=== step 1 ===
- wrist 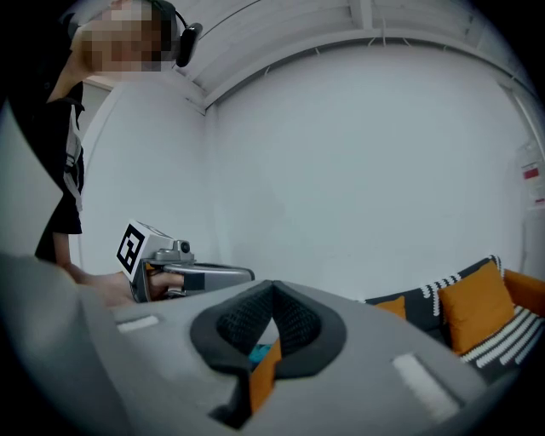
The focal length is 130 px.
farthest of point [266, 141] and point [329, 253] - point [266, 141]
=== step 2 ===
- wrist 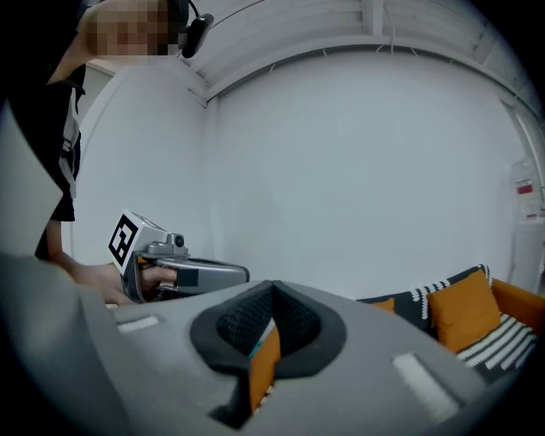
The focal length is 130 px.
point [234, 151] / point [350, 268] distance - 122.6 cm
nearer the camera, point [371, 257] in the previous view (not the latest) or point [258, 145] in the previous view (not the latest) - point [371, 257] in the previous view (not the latest)
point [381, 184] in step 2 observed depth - 61.3 cm
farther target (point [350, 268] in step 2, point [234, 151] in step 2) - point [234, 151] in step 2
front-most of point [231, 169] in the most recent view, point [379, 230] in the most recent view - point [379, 230] in the most recent view
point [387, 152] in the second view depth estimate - 60.0 cm
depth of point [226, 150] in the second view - 104.6 cm
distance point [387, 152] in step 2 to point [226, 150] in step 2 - 124.5 cm
